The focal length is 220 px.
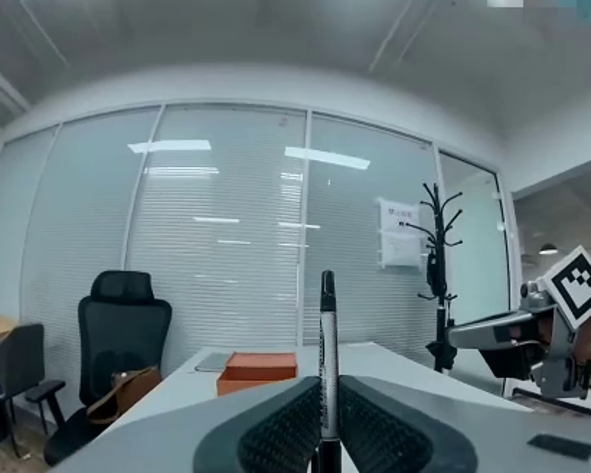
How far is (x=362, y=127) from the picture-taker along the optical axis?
5.349 ft

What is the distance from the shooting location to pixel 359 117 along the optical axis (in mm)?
1617

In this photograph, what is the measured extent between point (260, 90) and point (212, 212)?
1.054 meters

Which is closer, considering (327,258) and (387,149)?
(327,258)

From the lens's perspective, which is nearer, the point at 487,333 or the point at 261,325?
the point at 487,333

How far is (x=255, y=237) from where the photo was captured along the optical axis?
1.317 metres

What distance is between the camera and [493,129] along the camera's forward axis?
1.934 metres

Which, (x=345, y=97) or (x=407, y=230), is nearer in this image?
(x=407, y=230)

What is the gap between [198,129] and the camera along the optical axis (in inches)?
57.47

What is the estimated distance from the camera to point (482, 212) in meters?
1.692

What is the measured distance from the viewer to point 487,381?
129.4cm

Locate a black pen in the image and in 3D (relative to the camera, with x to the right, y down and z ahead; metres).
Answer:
(329, 319), at (0.018, 0.046, 0.113)

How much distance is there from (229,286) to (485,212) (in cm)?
235.7

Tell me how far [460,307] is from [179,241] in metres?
2.139

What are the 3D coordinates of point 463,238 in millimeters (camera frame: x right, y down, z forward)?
(1461, -25, 1584)

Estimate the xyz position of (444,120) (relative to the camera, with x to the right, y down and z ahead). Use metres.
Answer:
(1.445, -1.240, 1.813)

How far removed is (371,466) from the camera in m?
0.057

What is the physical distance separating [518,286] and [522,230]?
27.68 inches
